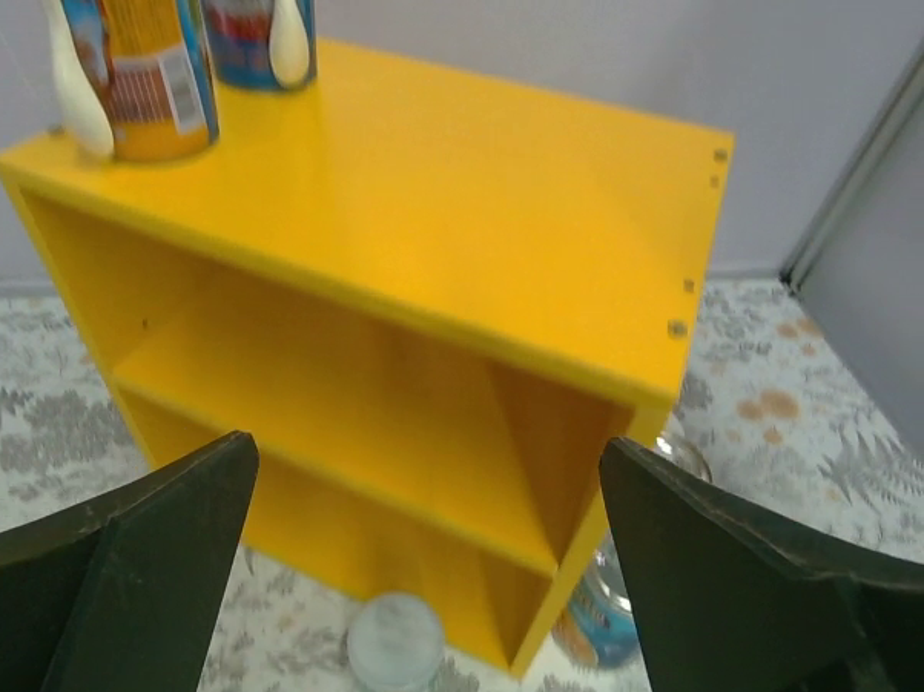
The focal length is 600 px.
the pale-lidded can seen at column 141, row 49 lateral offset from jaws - Left 12.8 centimetres.
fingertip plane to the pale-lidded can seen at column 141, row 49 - 20.2 centimetres.
